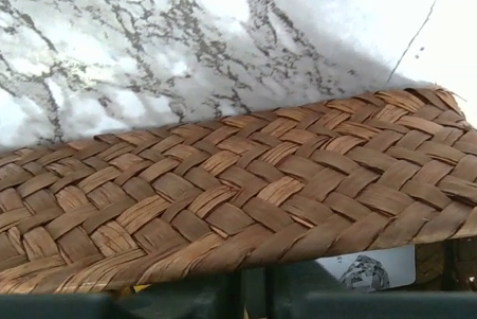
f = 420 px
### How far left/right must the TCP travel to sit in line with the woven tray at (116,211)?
36 mm left.

